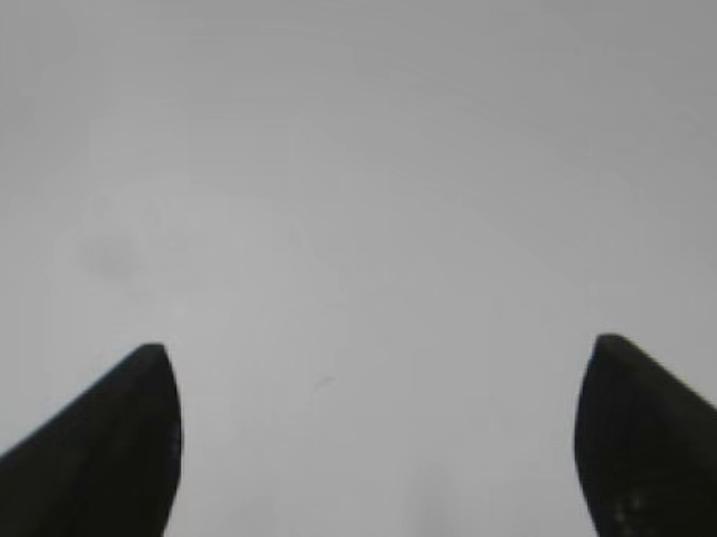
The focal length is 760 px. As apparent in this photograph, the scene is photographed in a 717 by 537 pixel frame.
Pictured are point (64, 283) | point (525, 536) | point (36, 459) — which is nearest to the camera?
point (36, 459)

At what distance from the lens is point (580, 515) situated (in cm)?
28.7

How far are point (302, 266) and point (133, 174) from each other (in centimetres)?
8.1

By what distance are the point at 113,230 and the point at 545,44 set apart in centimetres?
20.6

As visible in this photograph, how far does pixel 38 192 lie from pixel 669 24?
28.8 cm

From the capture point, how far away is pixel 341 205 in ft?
1.055

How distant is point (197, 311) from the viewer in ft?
1.013

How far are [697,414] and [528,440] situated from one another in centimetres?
20.8

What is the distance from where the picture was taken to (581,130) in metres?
0.332

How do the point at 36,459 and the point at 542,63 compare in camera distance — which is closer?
the point at 36,459

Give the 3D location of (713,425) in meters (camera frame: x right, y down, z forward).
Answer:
(0.043, 0.019, 0.092)

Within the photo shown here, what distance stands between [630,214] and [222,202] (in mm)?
172

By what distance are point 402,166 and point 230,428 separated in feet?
0.420

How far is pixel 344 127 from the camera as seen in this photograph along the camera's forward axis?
33.2cm

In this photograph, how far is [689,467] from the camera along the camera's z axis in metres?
0.085

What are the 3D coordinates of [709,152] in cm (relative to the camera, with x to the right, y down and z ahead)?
(15.4, -5.1, 32.9)

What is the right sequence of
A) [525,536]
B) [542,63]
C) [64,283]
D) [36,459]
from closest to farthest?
[36,459]
[525,536]
[64,283]
[542,63]

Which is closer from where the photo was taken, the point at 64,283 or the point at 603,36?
the point at 64,283

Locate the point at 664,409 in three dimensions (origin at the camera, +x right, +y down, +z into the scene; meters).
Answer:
(0.038, 0.018, 0.095)

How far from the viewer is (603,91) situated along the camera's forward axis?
0.337 metres

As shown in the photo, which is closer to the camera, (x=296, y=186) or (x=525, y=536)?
(x=525, y=536)

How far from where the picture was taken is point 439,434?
0.970 ft

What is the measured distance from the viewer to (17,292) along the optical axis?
0.310 m
